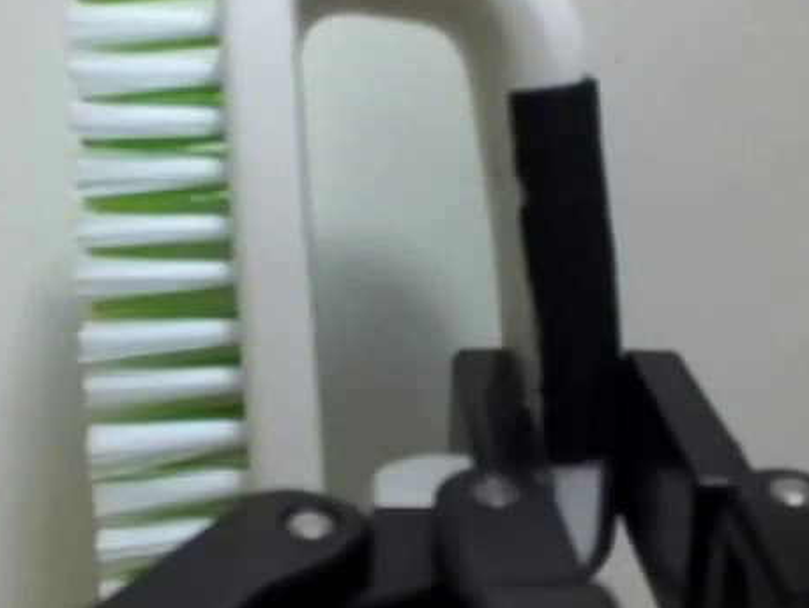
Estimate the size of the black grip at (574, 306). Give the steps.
Actual size ~ 4.5 cm
Opposite edges: (551, 89), (590, 458)
Size in pixels = sqrt((590 - 551)**2 + (458 - 89)**2) = 371 px
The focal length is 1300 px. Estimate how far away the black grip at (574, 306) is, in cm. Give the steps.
Depth = focal length * actual size / size in pixels = 1300 * 4.5 / 371 = 15.8 cm
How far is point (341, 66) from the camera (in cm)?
19.5
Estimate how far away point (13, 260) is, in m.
0.196
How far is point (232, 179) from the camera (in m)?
0.150
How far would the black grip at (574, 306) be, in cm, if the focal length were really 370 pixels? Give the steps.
Depth = focal length * actual size / size in pixels = 370 * 4.5 / 371 = 4.5 cm
